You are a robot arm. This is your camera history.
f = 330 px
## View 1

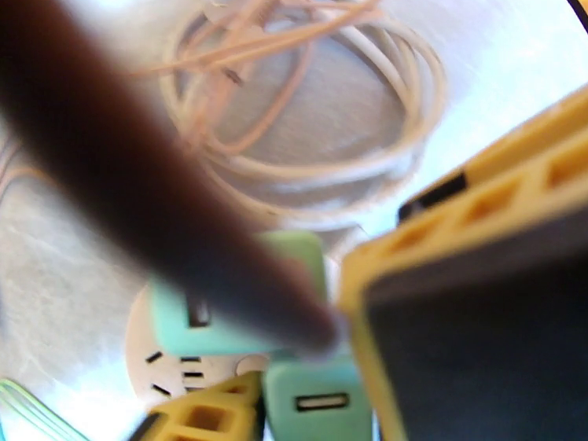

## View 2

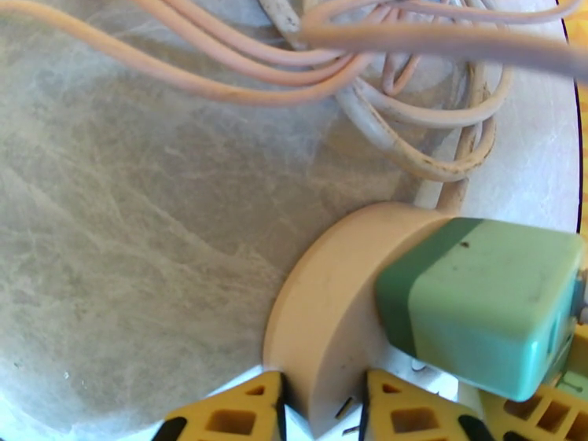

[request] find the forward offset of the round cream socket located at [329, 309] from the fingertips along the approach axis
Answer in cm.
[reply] about 0.5 centimetres
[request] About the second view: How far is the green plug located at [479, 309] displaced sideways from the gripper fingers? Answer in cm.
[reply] 3.1 centimetres right
